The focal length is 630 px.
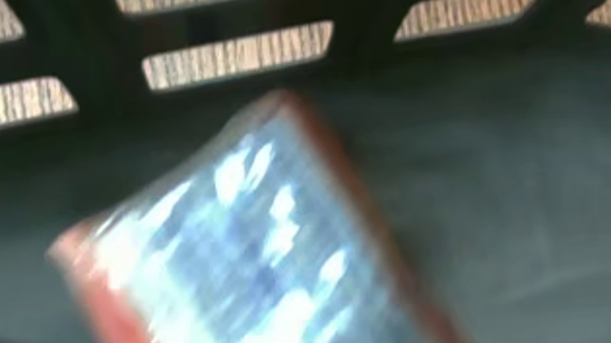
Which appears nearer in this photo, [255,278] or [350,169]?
[255,278]

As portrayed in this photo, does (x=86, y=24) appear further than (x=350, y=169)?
No

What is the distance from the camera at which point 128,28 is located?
70 millimetres

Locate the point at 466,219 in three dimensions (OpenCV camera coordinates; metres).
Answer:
(0.028, 0.008, 0.112)

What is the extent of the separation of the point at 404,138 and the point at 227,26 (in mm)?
45

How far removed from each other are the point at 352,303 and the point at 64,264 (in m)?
0.051

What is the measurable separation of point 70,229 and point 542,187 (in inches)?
3.22

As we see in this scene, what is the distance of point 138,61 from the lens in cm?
7.9

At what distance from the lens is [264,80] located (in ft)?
0.316

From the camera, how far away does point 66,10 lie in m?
0.064

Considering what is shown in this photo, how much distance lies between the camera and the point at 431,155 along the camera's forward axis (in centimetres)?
11.1

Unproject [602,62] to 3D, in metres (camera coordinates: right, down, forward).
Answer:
(0.050, -0.018, 0.107)

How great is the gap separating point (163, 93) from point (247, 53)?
0.020m

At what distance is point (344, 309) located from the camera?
0.258 ft

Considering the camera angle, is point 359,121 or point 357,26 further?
point 359,121

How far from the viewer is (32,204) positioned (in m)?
0.102

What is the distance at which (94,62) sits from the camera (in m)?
0.076

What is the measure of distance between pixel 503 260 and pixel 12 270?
83 mm

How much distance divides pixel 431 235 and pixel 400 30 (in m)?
0.038

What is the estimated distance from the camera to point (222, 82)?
0.301 feet

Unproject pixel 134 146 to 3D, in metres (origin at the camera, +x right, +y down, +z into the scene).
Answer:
(-0.028, -0.004, 0.103)
